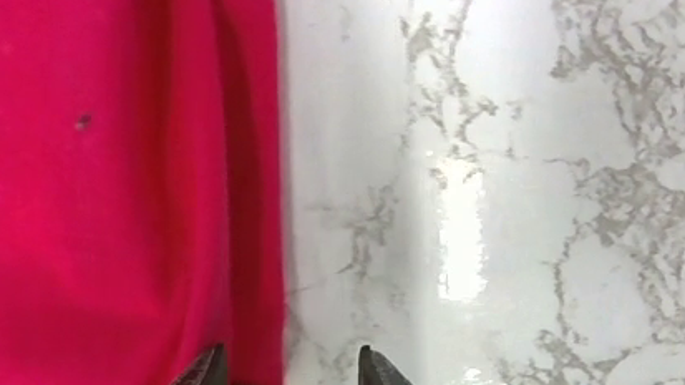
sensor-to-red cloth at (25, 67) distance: 6.3 in.
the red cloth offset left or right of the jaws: 2.6 in to the left.
